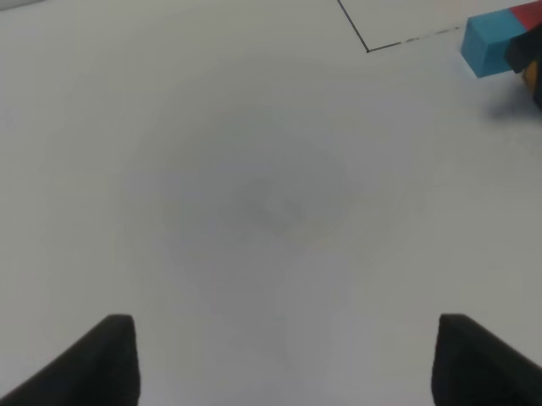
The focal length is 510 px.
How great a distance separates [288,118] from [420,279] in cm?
17.7

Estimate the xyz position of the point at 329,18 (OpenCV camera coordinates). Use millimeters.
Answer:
(53, -186, 509)

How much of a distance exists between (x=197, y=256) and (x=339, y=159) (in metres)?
0.134

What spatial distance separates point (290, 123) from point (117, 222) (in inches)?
6.31

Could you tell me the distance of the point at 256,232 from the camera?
1.203 feet

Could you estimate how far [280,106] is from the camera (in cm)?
44.2

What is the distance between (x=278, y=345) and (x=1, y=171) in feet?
0.891

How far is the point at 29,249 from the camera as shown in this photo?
1.218 feet

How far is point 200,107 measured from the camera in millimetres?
449

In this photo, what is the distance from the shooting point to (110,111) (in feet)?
1.491

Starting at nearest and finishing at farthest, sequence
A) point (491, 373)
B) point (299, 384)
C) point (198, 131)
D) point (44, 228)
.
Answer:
1. point (491, 373)
2. point (299, 384)
3. point (44, 228)
4. point (198, 131)

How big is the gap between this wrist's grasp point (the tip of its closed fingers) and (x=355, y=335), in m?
0.203

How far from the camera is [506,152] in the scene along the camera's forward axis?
0.394 m

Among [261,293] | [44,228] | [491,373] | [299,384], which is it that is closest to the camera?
[491,373]

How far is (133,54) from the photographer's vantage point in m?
0.498

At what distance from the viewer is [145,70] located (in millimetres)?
483

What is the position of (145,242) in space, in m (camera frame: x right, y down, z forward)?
(-0.093, 0.026, 0.369)

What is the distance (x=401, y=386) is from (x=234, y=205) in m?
0.285

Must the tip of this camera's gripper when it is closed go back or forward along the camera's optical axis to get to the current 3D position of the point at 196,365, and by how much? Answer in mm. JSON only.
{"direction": "forward", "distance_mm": 187}

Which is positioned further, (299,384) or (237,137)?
(237,137)

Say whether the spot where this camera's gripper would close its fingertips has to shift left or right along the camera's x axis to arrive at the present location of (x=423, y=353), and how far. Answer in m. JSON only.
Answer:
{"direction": "right", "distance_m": 0.026}

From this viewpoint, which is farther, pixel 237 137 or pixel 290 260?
pixel 237 137

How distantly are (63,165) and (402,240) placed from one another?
10.75 inches

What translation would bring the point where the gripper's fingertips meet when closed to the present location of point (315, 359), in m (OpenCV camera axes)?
(0.020, 0.062, 0.184)

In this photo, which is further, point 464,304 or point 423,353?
point 464,304

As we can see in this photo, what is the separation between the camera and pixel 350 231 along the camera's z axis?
14.22 inches

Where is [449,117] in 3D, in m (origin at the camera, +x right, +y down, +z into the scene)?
(0.141, -0.072, 0.420)
